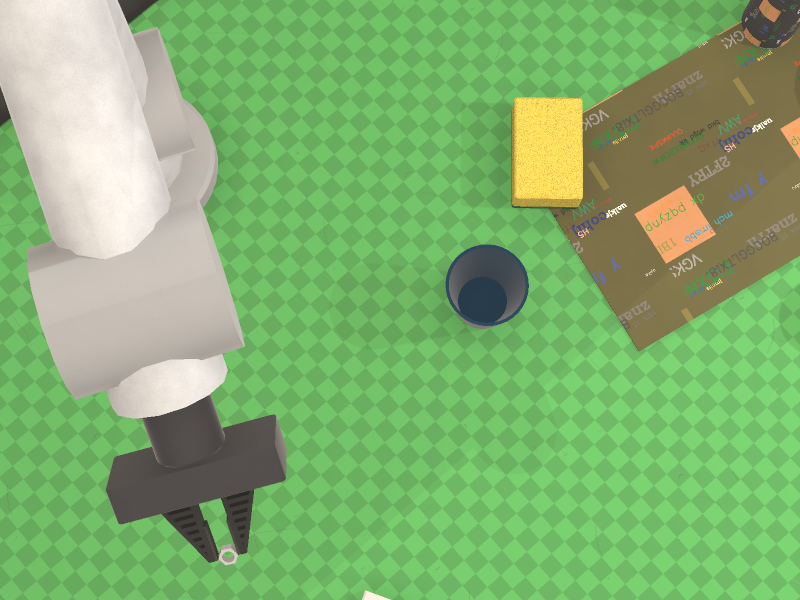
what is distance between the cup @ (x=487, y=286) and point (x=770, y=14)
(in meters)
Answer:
That's roughly 0.36 metres.
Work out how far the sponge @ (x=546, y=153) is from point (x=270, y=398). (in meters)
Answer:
That's roughly 0.34 metres.
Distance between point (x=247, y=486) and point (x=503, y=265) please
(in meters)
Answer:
approx 0.43 metres
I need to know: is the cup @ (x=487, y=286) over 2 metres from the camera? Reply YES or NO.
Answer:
NO
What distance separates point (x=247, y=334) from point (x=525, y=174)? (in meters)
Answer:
Best guess: 0.30 metres.
